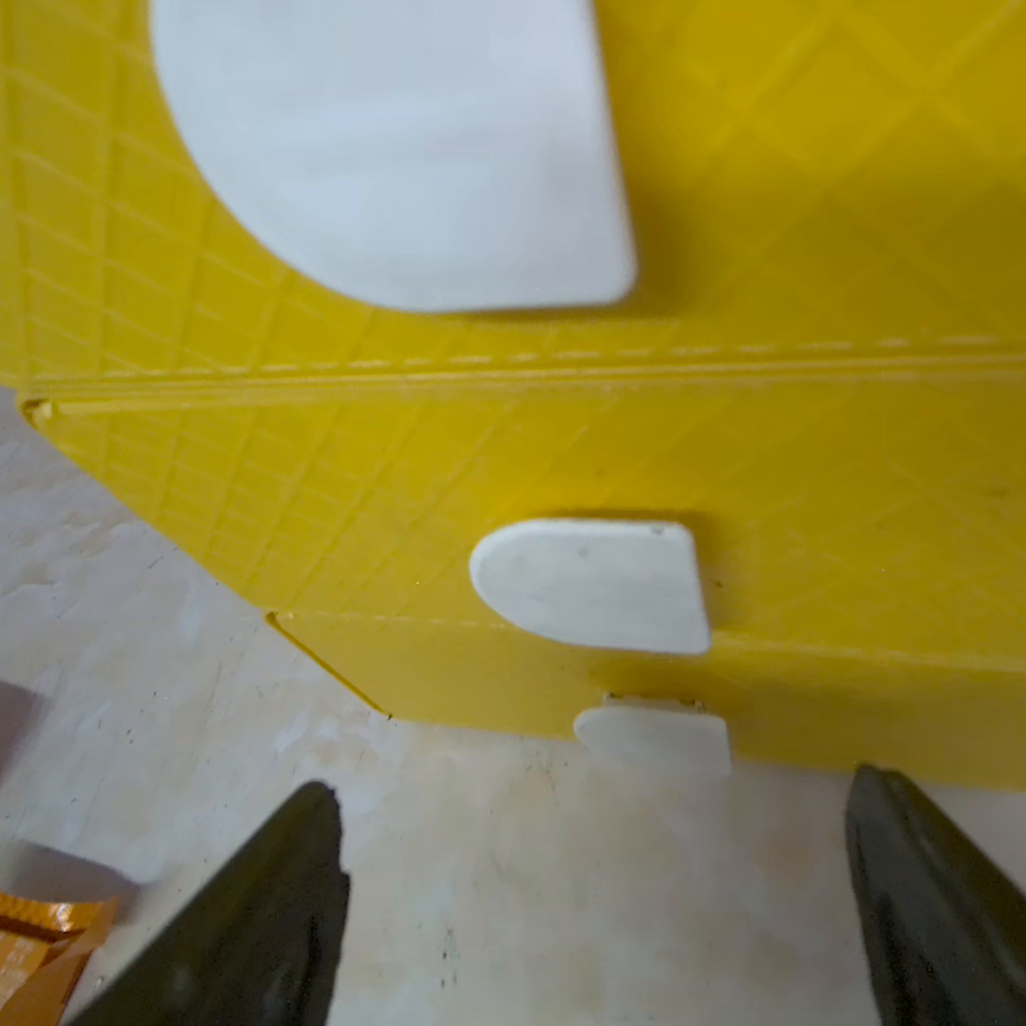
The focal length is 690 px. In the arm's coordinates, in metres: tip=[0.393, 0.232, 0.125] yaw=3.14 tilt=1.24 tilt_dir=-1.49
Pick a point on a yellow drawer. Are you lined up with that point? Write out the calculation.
Yellow drawer: at (955, 723)
Going straight down, the gripper lands at: (701, 960)
Offset right in the picture ≈ 0.064 m
Offset up in the picture ≈ 0.031 m
Picture right, in the arm's axes = (cos(yaw), sin(yaw)) = (cos(3.14), sin(3.14)) = (-1.000, 0.002)
Picture up, in the arm's axes = (-sin(yaw), cos(yaw)) = (-0.002, -1.000)
Move = offset right × picture right + offset up × picture up = 0.064 × (-1.000, 0.002) + 0.031 × (-0.002, -1.000) = (-0.064, -0.031) m
Target = tip + move = (0.393, 0.232) + (-0.064, -0.031) = (0.329, 0.201) m
Length of the move = √((-0.064)² + (-0.031)²) = 0.071 m
Lined up (within 0.02 m)? 0.071 ≥ 0.02, so no
